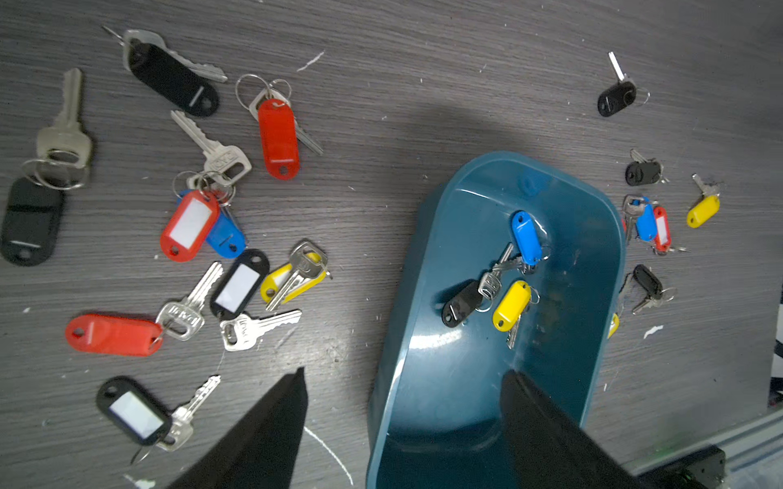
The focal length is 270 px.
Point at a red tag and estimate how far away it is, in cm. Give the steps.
Location: (191, 223)
Endpoints: (171, 259), (208, 192)
Size in pixels = √((208 - 171)² + (259 - 192)²) = 77 px
True size ≈ 4.9 cm
Distance = focal length · true size / size in pixels = 270 · 4.9 / 77 = 17.2 cm
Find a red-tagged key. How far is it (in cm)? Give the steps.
Location: (96, 333)
Endpoints: (111, 353), (115, 317)
Size in pixels = √((115 - 111)² + (353 - 317)²) = 36 px
True size ≈ 2.1 cm
Distance = focal length · true size / size in pixels = 270 · 2.1 / 36 = 15.8 cm
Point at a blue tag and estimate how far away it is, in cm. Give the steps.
Location: (523, 225)
Endpoints: (519, 211), (533, 266)
Size in pixels = √((533 - 519)² + (266 - 211)²) = 57 px
True size ≈ 5.0 cm
Distance = focal length · true size / size in pixels = 270 · 5.0 / 57 = 23.7 cm
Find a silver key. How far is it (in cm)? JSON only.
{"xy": [180, 432], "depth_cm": 18.6}
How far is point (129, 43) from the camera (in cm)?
16.1
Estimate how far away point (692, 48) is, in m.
0.312
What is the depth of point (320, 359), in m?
0.212
